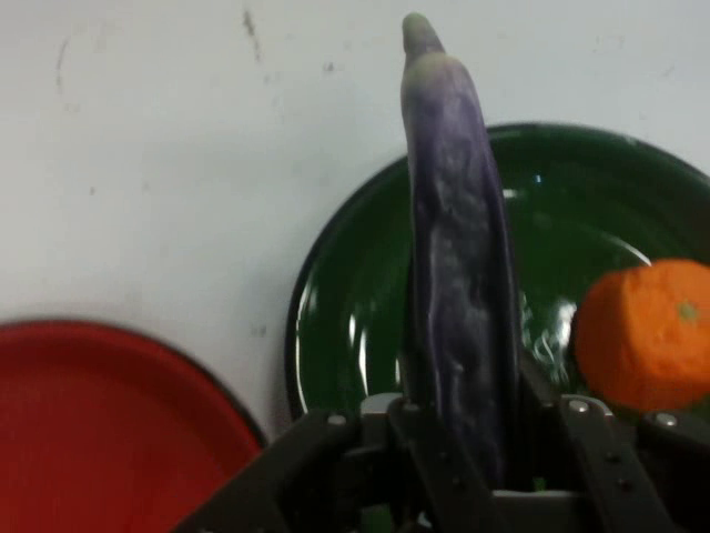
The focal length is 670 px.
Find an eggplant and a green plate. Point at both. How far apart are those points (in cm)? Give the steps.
Eggplant: at (457, 278), depth: about 16.4 cm
Green plate: at (343, 322), depth: about 31.4 cm
Gap across the image: about 3.9 cm
Depth gap = 31.4 - 16.4 = 15.0 cm
Straight-line distance = sqrt(gap across the image^2 + depth gap^2) = sqrt(3.9^2 + 15.0^2) = 15.5 cm
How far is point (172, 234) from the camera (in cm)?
35.4
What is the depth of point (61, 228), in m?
0.360
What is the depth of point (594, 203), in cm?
33.5
